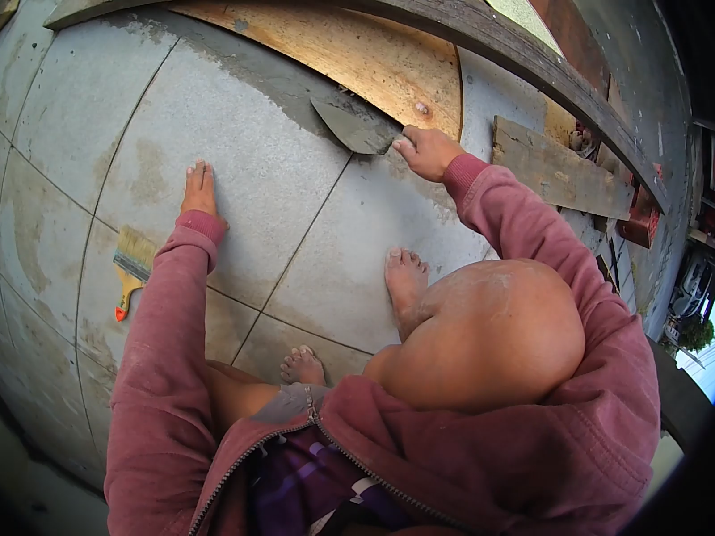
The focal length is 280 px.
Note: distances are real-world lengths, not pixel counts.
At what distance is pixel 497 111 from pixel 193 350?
2.292 ft

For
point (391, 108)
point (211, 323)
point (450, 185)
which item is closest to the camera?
point (450, 185)

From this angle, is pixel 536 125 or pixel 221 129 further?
pixel 536 125

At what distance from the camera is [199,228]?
0.319 m

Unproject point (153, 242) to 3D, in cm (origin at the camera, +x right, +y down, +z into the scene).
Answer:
(-36.9, -3.3, 39.7)

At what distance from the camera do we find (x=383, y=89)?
402 millimetres

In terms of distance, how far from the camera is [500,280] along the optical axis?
0.537 feet

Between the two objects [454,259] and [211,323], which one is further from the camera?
[454,259]

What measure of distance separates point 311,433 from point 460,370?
0.117 meters

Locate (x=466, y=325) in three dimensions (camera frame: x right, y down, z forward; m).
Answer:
(0.072, 0.040, 0.170)

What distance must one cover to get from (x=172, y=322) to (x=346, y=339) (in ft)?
1.329

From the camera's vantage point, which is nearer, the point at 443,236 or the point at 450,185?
the point at 450,185

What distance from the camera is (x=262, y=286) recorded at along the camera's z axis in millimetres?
489

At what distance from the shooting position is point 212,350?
0.509 meters

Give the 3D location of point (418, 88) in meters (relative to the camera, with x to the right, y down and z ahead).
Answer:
(0.124, -0.328, 0.424)

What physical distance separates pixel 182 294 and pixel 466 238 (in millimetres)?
551

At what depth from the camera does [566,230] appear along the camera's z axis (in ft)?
0.788

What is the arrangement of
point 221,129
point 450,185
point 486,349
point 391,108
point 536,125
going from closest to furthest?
point 486,349, point 450,185, point 221,129, point 391,108, point 536,125

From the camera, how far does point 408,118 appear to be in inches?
17.03

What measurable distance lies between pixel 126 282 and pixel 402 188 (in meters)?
0.568

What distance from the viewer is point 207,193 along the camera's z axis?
0.347 meters

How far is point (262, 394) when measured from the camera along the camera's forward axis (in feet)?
1.047

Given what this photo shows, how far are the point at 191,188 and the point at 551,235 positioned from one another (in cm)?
48.1
